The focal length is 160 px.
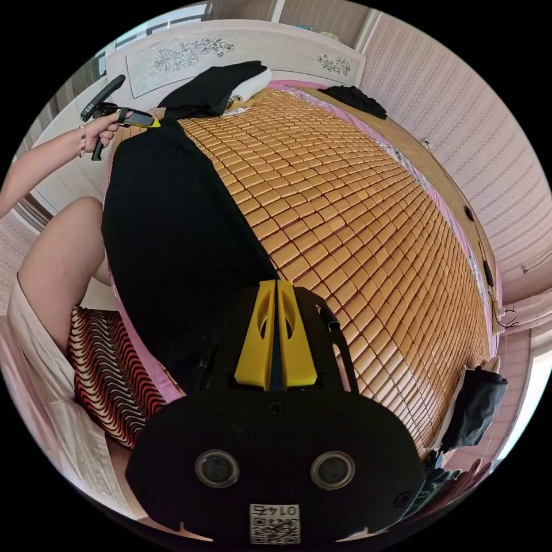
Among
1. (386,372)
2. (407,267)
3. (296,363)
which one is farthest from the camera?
(407,267)

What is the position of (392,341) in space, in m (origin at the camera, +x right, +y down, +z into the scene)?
(0.198, 0.101, 0.226)

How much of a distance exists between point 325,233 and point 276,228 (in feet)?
0.276

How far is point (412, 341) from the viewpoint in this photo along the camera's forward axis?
0.754 ft

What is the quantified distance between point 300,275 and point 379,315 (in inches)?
5.98

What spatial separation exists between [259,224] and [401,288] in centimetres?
28.8

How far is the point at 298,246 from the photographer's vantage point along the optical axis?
0.249m

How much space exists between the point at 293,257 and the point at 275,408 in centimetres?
21.4

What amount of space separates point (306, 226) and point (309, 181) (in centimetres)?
12.2

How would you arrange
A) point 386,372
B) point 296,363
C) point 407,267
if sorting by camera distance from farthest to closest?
1. point 407,267
2. point 386,372
3. point 296,363

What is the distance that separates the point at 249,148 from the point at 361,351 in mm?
474

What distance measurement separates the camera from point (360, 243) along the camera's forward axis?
0.270m

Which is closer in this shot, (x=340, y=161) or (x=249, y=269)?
(x=249, y=269)

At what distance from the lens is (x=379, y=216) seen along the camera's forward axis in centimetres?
30.2

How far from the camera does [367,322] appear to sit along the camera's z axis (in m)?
0.230

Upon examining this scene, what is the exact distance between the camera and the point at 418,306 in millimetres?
254

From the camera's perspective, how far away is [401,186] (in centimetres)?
36.4

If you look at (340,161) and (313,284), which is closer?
(313,284)

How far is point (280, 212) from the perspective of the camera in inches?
10.33

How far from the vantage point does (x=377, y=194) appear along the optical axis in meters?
0.323

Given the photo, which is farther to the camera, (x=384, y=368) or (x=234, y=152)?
(x=234, y=152)

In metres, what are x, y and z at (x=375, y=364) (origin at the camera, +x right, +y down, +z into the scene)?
(0.158, 0.131, 0.212)

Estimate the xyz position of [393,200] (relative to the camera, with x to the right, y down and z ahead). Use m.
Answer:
(0.309, -0.218, 0.331)
